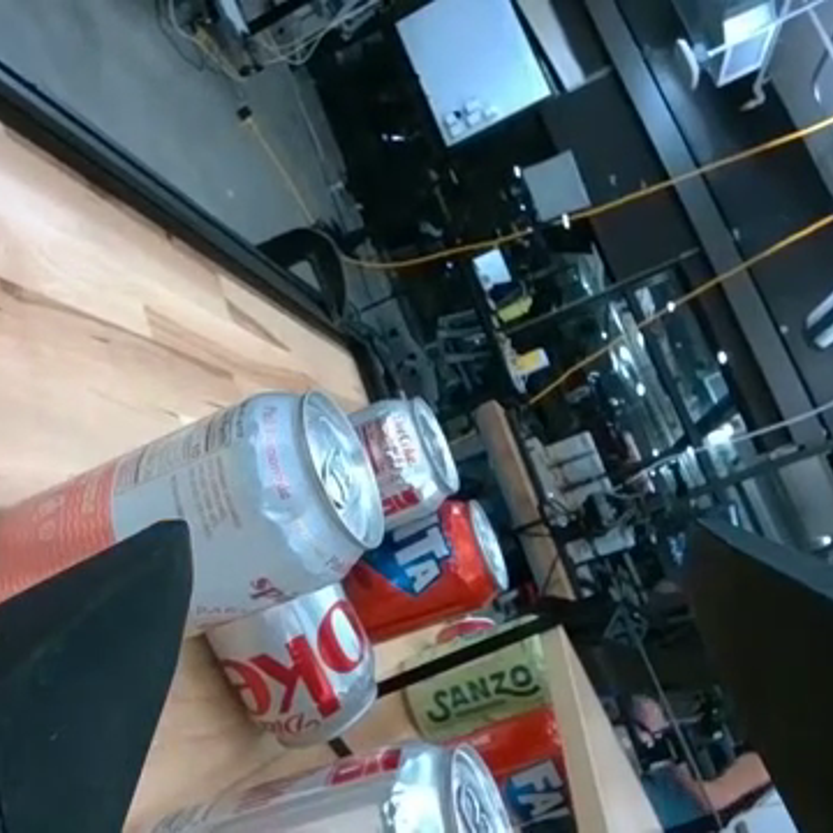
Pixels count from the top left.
For a loop over y counting down from height-1 in top-left-origin pixel coordinates, which is reached first, the silver-topped can at (295,651) or the silver can at (401,436)?
Answer:
the silver-topped can
Without any mirroring error, which side of the gripper does the silver-topped can at (295,651) show up on in the camera image, left or right?
Answer:
left
